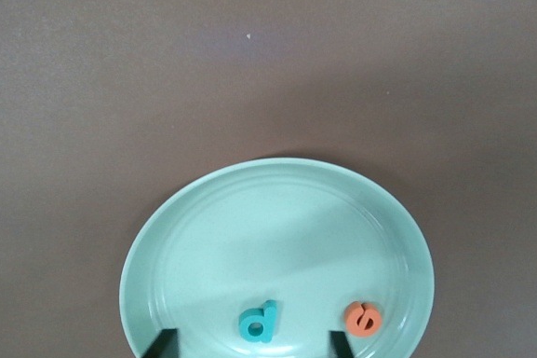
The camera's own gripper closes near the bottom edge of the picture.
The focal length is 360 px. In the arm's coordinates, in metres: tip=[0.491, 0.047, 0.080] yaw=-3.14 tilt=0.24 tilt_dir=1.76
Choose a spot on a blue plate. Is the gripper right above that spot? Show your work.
Blue plate: pixel (301, 233)
Where the gripper would land: (256, 263)
Offset right in the image: about 0.029 m
Offset up in the image: about 0.021 m
Image right, in the arm's axes = (cos(yaw), sin(yaw)) = (cos(-3.14), sin(-3.14)) = (-1.000, -0.002)
Image up, in the arm's axes = (-sin(yaw), cos(yaw)) = (0.002, -1.000)
Move = offset right * image right + offset up * image up = 0.029 * (-1.000, -0.002) + 0.021 * (0.002, -1.000) = (-0.029, -0.021) m
Target = tip + move = (0.491, 0.047) + (-0.029, -0.021) = (0.462, 0.026) m
Length of the move = sqrt((-0.029)^2 + (-0.021)^2) = 0.036 m
Lined up (within 0.02 m)? 0.036 >= 0.02, so no
